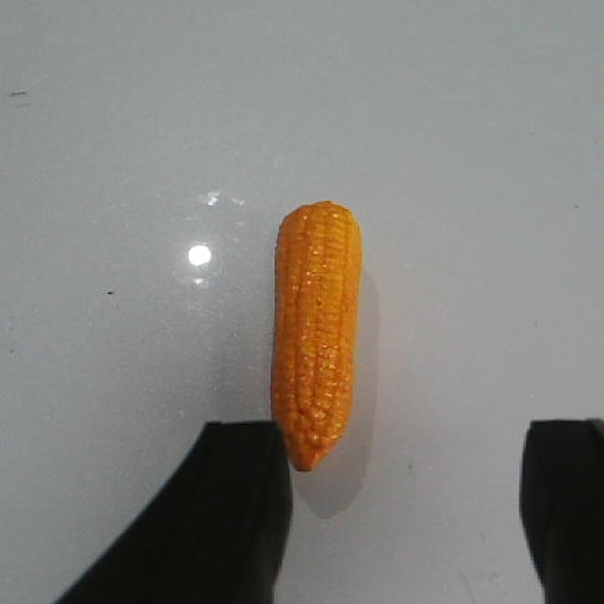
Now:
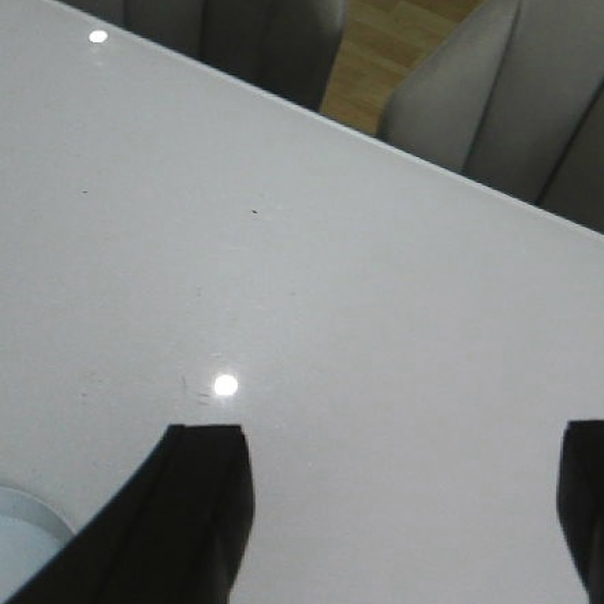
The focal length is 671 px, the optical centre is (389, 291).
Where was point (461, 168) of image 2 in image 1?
out of view
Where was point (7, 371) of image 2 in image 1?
out of view
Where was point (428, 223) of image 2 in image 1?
out of view
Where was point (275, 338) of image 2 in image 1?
[95, 8]
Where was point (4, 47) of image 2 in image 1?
out of view
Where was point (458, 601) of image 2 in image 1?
[419, 212]
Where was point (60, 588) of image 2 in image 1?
on the gripper
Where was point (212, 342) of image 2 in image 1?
[11, 34]
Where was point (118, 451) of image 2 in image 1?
out of view
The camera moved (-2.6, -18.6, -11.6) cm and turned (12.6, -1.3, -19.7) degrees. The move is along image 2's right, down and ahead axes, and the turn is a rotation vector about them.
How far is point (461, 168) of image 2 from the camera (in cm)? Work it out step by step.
Match in image 1: out of view, so can't triangulate
Depth ≈ 97.4 cm
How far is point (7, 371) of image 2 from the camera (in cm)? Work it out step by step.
Match in image 1: out of view, so can't triangulate
Depth ≈ 54.6 cm
